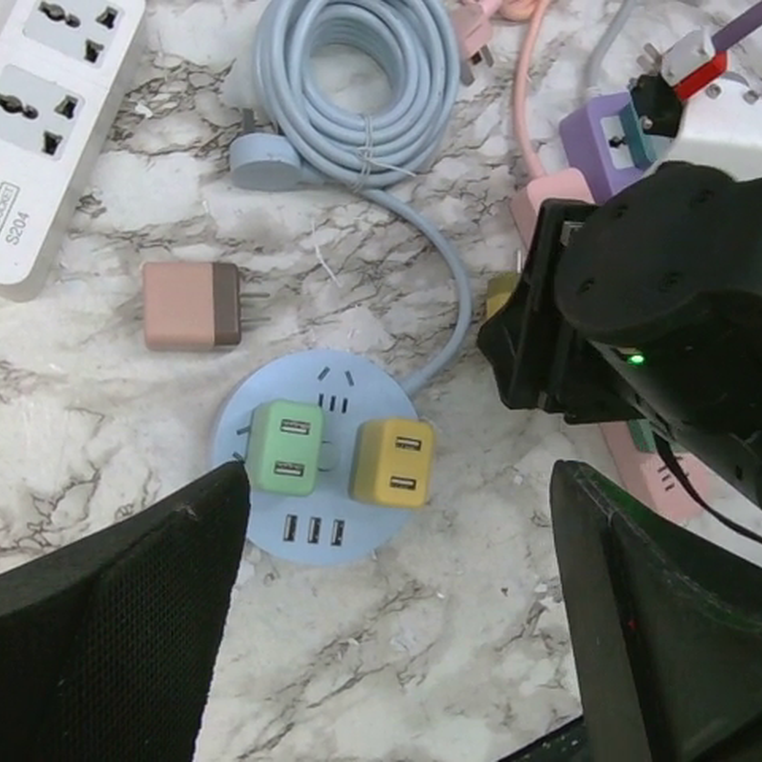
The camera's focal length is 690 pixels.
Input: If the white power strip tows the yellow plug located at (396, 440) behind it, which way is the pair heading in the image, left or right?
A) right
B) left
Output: B)
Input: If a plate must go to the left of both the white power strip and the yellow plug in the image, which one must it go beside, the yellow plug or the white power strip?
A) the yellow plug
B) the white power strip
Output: B)
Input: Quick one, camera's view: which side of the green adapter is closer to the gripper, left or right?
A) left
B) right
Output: B)
